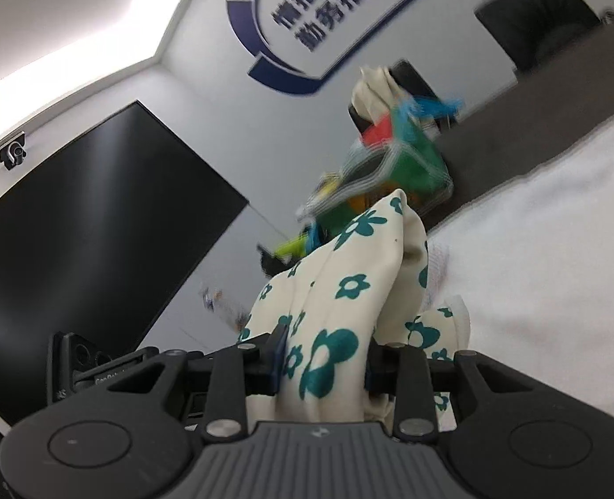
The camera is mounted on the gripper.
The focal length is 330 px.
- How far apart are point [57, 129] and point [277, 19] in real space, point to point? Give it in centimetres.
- Around 188.8 centimetres.
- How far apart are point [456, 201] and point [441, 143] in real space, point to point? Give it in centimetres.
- Around 31.3 centimetres.
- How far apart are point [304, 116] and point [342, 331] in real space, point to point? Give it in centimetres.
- Around 276.4 centimetres.
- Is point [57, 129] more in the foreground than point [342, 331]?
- No.
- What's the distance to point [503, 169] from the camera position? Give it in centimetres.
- Around 47.5 centimetres.
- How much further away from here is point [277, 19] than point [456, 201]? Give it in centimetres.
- Around 155.9 centimetres.
